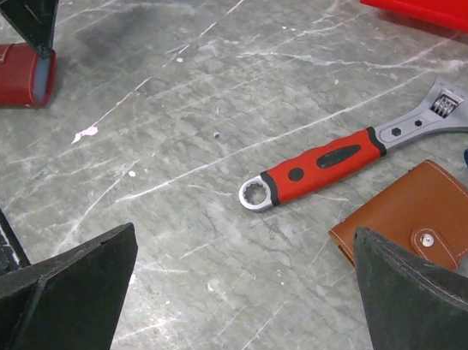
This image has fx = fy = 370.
Query: To spot the tan-brown leather wallet near the end of an edge-to-edge sweep of the photo, should the sweep begin at the right or left edge?
Result: Left
Query: To keep the red cover @ (5,79) in the shot while discarding one half, right or left, which half goes?
Result: Right
